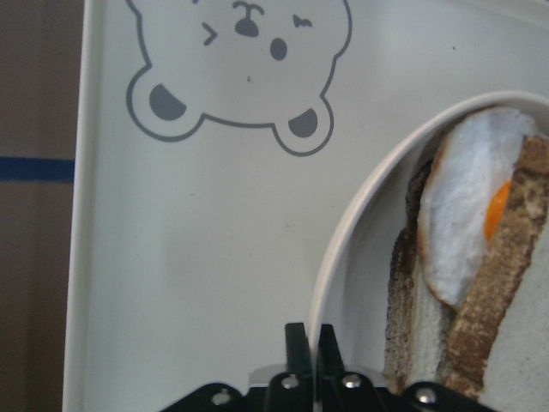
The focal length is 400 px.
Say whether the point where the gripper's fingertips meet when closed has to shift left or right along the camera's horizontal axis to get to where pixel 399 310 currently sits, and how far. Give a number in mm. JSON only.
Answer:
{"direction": "right", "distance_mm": 46}

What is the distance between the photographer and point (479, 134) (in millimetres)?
172

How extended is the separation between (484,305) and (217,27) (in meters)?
0.17

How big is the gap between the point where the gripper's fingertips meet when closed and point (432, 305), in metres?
0.06

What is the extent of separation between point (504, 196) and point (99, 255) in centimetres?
18.2

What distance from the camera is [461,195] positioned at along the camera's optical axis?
174 millimetres

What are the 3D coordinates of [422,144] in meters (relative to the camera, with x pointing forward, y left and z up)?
(0.184, -0.067, 0.029)

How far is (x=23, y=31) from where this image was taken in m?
0.17

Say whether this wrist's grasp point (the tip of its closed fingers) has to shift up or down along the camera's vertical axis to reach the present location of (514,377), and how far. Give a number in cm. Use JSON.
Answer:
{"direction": "down", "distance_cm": 2.0}

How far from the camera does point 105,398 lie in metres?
0.19

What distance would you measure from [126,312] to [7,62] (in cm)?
12.0

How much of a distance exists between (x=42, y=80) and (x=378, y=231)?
16.5 cm

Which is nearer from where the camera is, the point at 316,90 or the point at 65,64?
the point at 65,64

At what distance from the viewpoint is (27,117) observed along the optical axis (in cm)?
16.9

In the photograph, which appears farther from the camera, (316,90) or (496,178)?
(316,90)

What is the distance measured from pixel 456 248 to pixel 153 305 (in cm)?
14.3

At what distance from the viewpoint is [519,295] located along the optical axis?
0.567ft

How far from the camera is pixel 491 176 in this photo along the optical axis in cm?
17.3

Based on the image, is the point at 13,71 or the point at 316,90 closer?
the point at 13,71

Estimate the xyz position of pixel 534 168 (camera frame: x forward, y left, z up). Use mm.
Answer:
(171, -111, 17)

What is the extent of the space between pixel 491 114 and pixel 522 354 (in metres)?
0.11

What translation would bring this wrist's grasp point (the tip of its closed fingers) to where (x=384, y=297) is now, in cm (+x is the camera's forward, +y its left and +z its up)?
(3.8, -4.1, 1.3)

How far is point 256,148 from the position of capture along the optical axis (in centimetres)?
20.0

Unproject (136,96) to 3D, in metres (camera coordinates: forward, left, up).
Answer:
(0.182, 0.064, 0.051)

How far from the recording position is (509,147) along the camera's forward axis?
173 mm
